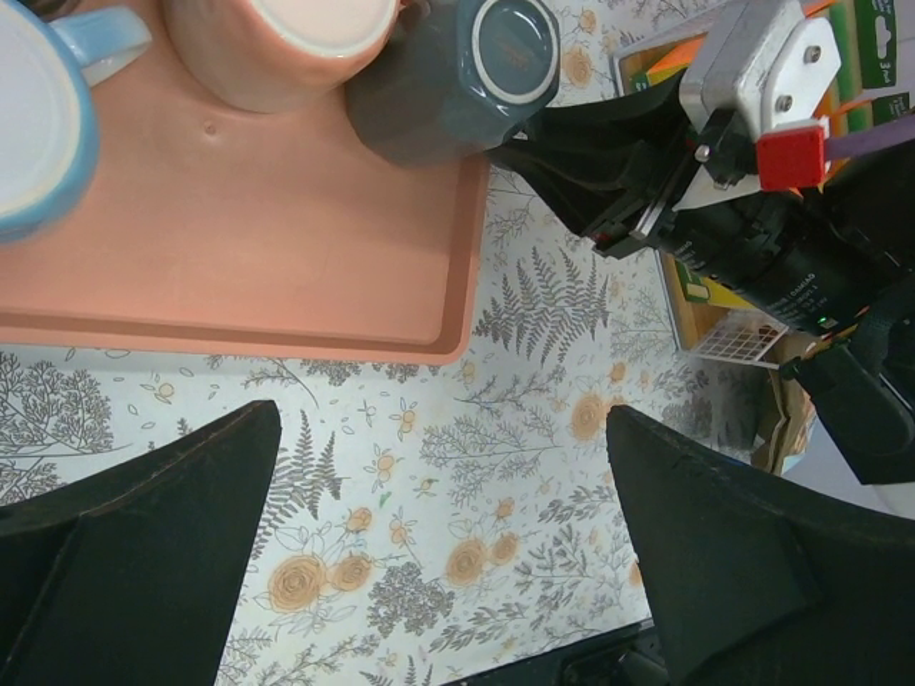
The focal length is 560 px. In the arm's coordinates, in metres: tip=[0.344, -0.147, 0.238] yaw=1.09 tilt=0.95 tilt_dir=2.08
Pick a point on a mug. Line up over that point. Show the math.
Mug: pixel (265, 56)
Spot straight below the gripper: (233, 344)
Error right in the image ~ -0.001 m
Error up in the image ~ 0.125 m
Image right, in the arm's axes = (cos(yaw), sin(yaw)) = (cos(1.09), sin(1.09)) = (0.462, 0.887)
Image up, in the arm's axes = (-sin(yaw), cos(yaw)) = (-0.887, 0.462)
Move = error right * image right + error up * image up = -0.001 * (0.462, 0.887) + 0.125 * (-0.887, 0.462) = (-0.111, 0.057) m
New position = tip + move = (0.344, -0.147) + (-0.111, 0.057) = (0.233, -0.090) m
Distance to move = sqrt((-0.111)**2 + 0.057**2) = 0.125 m
Lined up already (within 0.02 m)? 0.125 >= 0.02, so no
